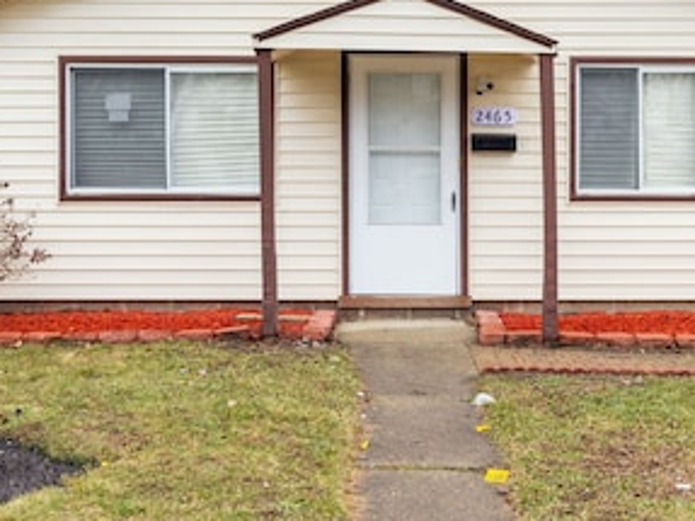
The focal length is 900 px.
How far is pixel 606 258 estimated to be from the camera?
8.10 meters

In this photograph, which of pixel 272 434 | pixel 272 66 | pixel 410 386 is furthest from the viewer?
pixel 272 66

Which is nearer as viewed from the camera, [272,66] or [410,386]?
[410,386]

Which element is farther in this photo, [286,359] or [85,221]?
[85,221]

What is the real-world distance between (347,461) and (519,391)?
1.67 metres

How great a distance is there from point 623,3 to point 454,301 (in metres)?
3.12

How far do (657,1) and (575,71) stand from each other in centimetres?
99

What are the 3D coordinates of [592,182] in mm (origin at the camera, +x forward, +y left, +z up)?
(8047, -2241, 712)

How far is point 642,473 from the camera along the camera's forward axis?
172 inches

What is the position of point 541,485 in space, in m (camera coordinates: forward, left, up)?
(4.26, -0.91, -1.04)

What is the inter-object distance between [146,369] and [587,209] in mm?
4098

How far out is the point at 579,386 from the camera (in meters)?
6.06

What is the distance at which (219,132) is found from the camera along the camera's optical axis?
8170 mm

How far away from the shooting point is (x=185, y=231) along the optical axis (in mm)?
8248

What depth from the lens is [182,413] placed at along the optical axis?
212 inches

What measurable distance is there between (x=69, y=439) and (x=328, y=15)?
380cm

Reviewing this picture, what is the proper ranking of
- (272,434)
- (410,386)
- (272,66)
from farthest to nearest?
(272,66) → (410,386) → (272,434)

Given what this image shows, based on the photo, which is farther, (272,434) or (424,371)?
(424,371)

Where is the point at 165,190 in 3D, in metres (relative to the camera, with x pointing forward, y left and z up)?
(8.22, 1.63, 0.65)

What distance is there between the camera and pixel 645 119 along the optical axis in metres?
7.96

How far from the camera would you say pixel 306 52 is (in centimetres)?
779

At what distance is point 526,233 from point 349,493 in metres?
4.33

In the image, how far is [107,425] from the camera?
5.16 m
